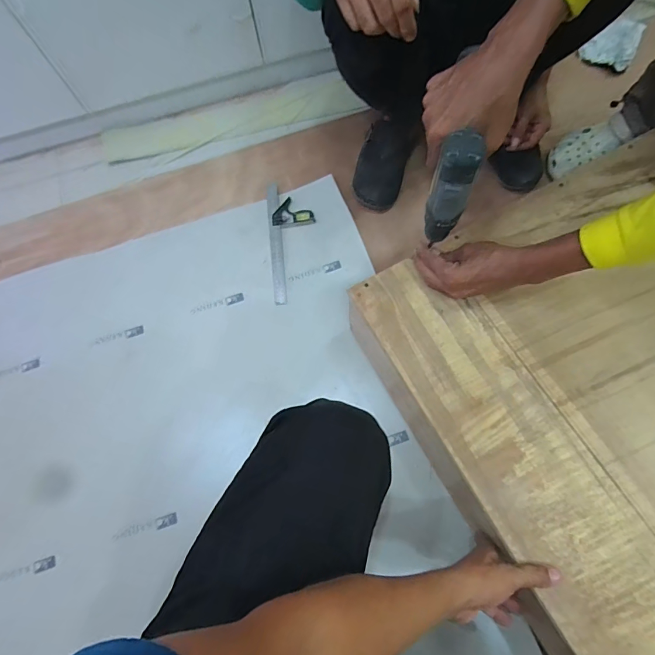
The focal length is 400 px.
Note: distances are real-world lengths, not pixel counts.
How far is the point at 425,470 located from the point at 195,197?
0.78 metres

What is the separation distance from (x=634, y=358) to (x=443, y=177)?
40.8 centimetres

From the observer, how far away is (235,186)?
37.10 inches

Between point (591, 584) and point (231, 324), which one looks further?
point (231, 324)

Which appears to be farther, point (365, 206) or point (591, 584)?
point (365, 206)

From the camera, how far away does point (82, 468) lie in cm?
78.5

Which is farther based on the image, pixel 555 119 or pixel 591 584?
pixel 555 119

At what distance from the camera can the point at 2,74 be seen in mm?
1125

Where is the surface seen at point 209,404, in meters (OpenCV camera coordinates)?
(-0.251, 0.164, 0.837)

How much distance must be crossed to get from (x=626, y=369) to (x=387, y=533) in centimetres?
46.1

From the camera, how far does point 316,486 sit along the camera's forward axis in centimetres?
41.8

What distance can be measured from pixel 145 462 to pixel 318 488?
515mm

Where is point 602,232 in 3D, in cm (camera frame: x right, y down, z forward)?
(33.0, -11.4, 47.4)

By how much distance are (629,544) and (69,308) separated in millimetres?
1052

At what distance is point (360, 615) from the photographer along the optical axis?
34.5 cm

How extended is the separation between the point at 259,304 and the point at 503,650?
0.73 metres

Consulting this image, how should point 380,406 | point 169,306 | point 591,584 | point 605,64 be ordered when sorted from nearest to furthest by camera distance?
point 591,584
point 380,406
point 169,306
point 605,64

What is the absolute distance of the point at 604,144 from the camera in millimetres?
849

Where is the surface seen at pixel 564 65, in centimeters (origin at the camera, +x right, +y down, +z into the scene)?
(61.1, -67.6, 101.8)

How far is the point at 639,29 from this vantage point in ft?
3.22

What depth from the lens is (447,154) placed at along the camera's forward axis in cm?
41.5

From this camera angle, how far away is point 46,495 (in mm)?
758

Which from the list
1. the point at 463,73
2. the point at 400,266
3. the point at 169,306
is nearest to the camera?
the point at 463,73
